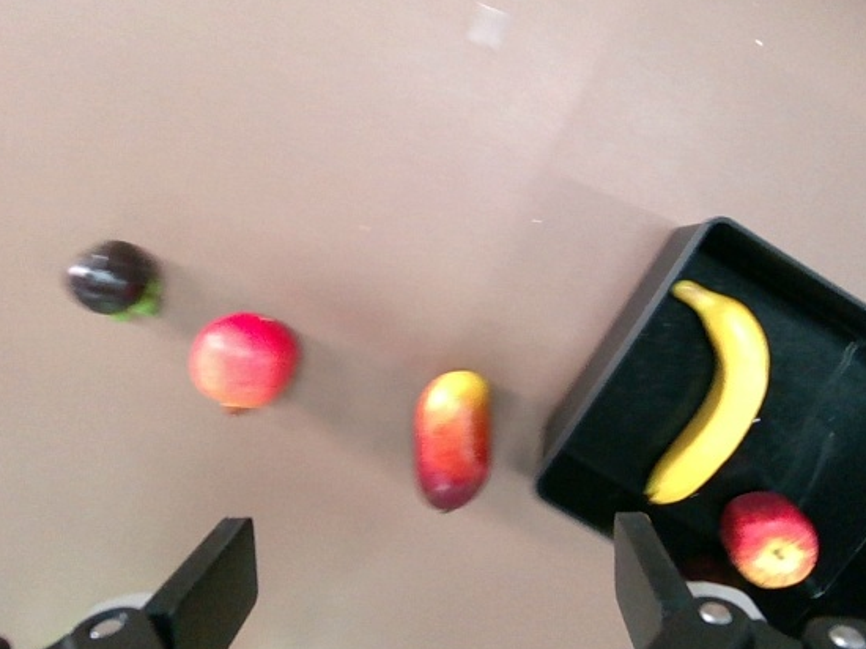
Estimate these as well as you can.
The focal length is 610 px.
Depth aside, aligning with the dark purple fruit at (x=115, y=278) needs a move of 28.3 centimeters left and 5.0 centimeters up.
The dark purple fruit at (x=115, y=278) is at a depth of 49.0 centimeters.
